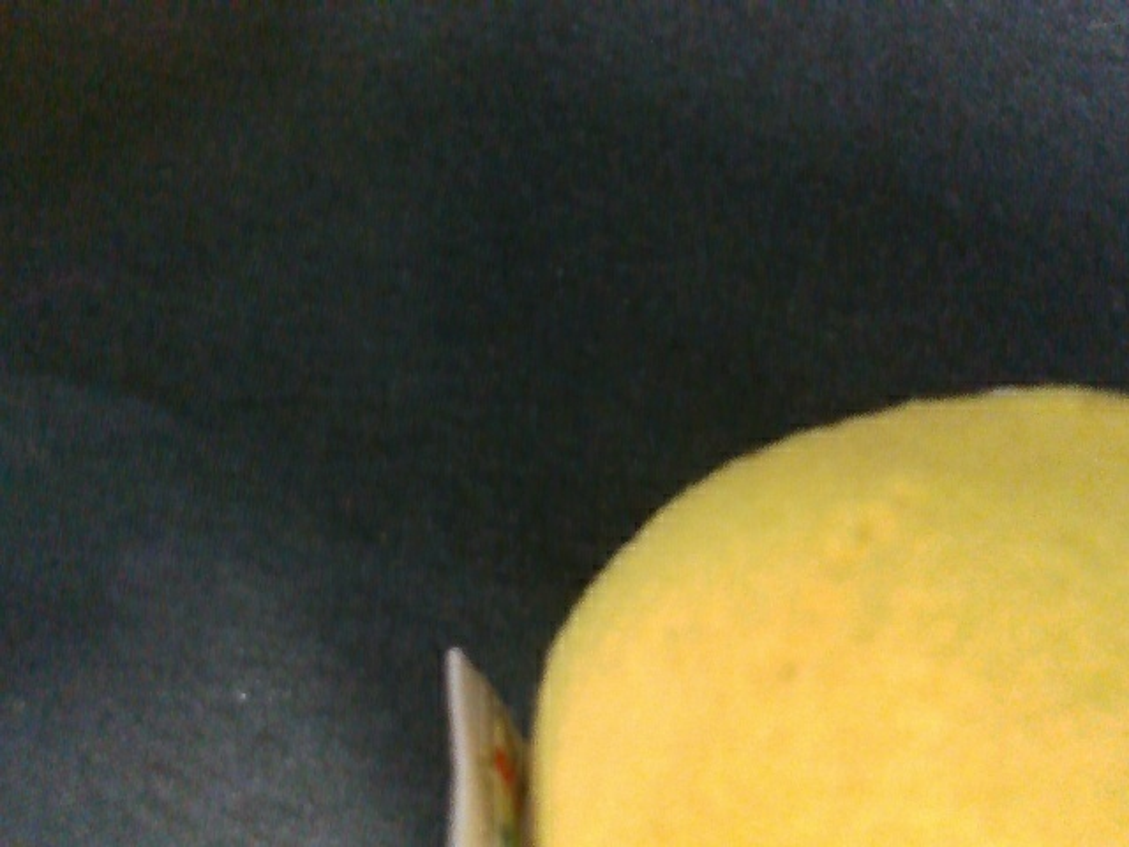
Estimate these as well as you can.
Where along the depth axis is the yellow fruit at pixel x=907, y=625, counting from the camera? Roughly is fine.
5 cm.
